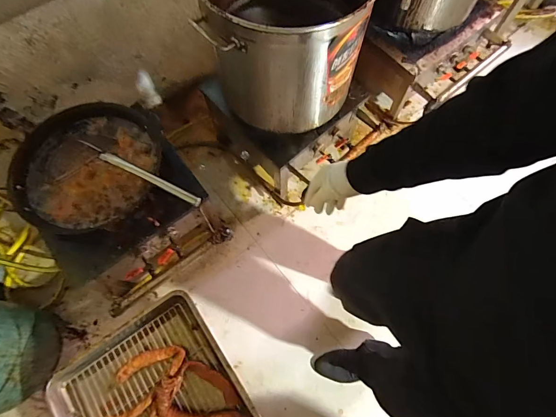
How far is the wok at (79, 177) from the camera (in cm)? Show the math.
Endpoints: (9, 170), (159, 169)
Physical span ≈ 41.2 cm
Span in the image = √((159 - 9)² + (170 - 169)²) = 150 px
Focal length ≈ 350 px
Depth = focal length × physical span / span in the image = 350 × 41.2 / 150 = 96.1 cm
